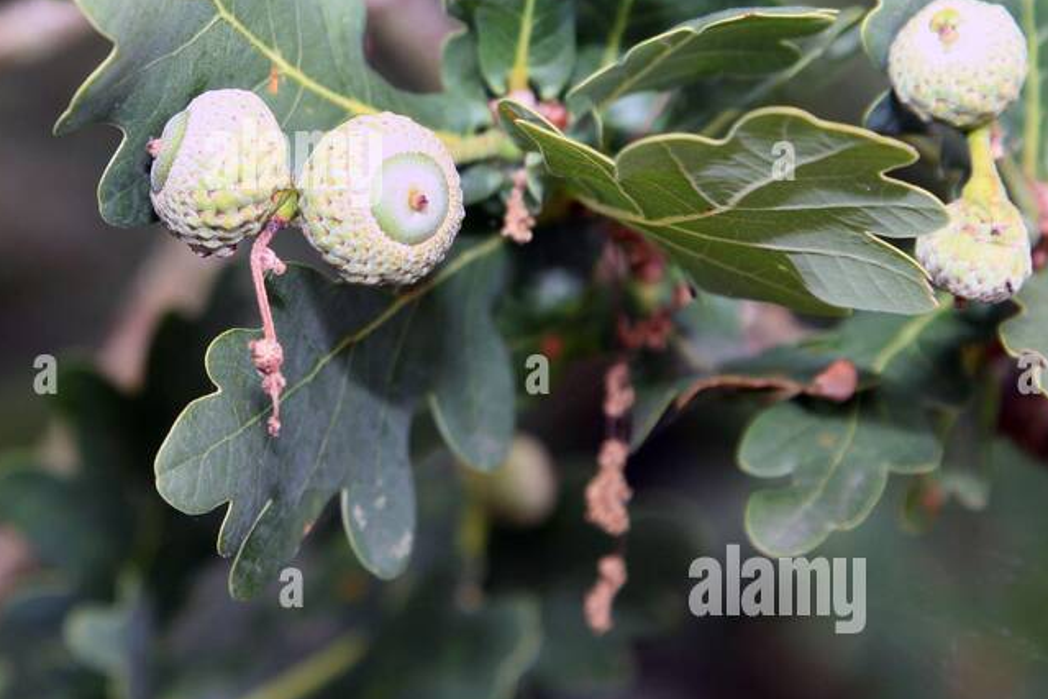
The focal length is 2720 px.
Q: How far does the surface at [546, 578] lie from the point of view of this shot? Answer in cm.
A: It's 32.5 cm away.
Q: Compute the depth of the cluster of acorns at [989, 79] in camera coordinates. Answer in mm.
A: Its depth is about 233 mm.
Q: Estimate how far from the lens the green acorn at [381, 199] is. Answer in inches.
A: Around 8.8 in.
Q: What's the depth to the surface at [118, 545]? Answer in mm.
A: 322 mm, roughly.
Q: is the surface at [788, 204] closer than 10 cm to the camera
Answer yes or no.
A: No
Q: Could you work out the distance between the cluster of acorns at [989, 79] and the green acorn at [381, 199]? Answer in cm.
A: roughly 5.4 cm
